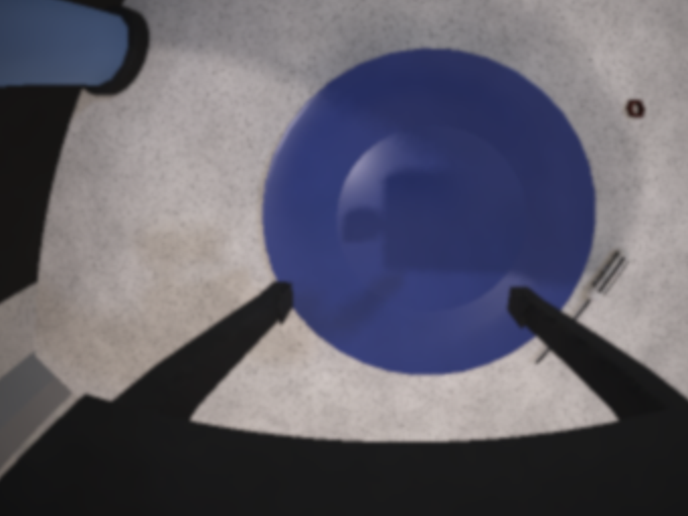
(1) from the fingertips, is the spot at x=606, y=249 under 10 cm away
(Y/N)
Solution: N
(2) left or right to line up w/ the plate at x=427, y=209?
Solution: Right
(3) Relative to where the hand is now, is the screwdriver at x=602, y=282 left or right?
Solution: Right
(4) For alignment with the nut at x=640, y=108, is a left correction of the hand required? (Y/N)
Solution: N
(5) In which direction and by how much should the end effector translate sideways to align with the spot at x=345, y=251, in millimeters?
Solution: Left: 41 mm
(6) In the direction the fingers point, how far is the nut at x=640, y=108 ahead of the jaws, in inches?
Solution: 4.0 in
